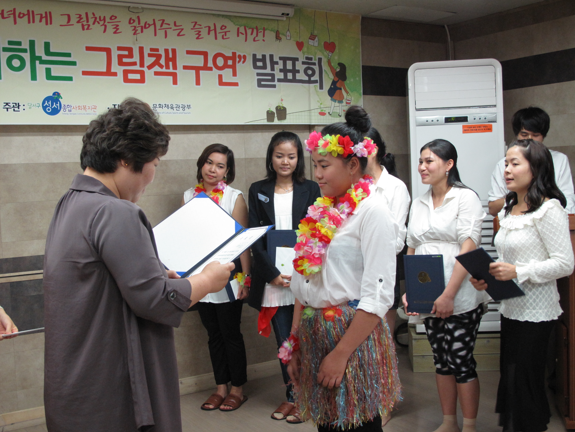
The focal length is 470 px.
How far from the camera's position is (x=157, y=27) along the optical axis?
322 centimetres

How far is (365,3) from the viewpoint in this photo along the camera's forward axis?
3690 mm

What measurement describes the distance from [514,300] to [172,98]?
8.14ft

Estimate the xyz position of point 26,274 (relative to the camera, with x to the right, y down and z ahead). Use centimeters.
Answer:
(-167, 37, 300)

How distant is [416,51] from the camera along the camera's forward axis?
14.3 feet

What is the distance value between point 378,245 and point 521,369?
4.59ft

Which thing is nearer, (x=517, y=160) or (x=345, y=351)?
(x=345, y=351)

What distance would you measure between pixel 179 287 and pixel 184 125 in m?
2.30

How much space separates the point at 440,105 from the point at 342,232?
2.51 metres

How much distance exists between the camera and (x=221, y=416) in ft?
9.91

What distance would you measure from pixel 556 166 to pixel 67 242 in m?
3.23

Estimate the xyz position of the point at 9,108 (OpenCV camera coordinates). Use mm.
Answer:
(-1702, -660, 2873)

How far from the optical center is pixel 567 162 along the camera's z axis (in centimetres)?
332

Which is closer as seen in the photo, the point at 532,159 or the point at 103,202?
the point at 103,202

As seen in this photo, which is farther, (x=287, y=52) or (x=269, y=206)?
(x=287, y=52)

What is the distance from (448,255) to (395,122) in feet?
6.88

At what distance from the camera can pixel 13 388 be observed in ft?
9.70

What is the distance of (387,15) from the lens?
4.04 meters

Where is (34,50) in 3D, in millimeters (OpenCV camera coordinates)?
(-1567, -1024, 2905)

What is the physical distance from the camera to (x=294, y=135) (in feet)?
9.76

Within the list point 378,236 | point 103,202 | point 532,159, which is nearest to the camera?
point 103,202

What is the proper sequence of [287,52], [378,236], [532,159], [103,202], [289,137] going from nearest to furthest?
[103,202], [378,236], [532,159], [289,137], [287,52]

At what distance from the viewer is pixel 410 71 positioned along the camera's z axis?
3.65m
